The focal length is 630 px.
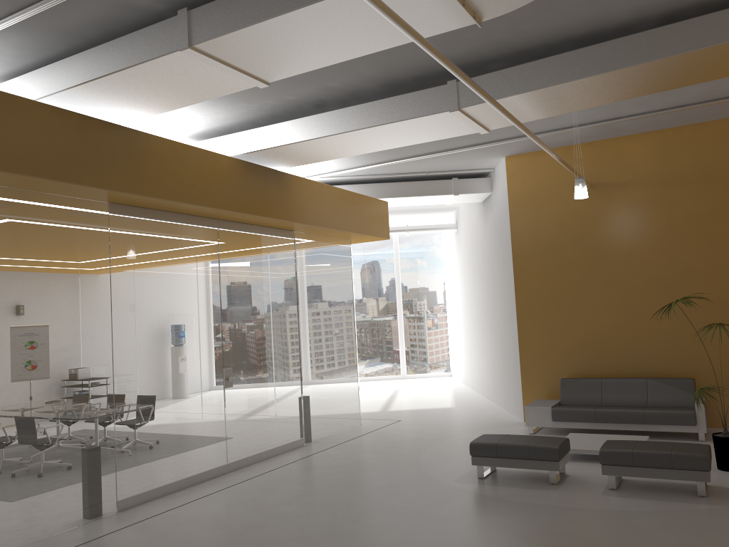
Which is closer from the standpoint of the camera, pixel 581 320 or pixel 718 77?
pixel 718 77

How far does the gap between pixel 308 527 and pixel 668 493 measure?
3.52 metres

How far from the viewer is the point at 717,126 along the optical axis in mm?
9296

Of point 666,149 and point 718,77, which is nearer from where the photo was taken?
point 718,77

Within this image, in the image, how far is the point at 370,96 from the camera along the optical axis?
7.50 m

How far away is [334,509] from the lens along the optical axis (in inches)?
248

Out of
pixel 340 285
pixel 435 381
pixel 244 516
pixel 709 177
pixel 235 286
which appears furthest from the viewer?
pixel 435 381

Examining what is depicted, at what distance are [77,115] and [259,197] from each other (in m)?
2.73

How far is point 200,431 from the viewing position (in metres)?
7.75

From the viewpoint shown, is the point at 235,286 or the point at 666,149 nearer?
the point at 235,286

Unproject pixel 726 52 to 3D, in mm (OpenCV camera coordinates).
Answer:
(3235, -1975, 5642)

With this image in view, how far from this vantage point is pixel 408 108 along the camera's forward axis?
690 cm

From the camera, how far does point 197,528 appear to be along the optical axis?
5957 mm

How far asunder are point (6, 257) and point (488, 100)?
182 inches

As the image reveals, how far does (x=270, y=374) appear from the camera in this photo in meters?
9.03

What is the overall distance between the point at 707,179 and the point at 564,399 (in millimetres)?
3910

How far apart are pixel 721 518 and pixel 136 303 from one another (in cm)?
612

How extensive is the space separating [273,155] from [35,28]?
3288mm

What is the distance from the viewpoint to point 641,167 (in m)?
9.78

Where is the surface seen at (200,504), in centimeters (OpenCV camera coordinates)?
(-175, 246, 674)

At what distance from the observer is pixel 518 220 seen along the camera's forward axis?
10.7 meters

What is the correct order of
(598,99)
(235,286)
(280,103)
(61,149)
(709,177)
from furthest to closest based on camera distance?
1. (709,177)
2. (235,286)
3. (280,103)
4. (598,99)
5. (61,149)

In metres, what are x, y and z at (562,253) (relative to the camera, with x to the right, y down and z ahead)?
(3.24, -0.33, 10.33)
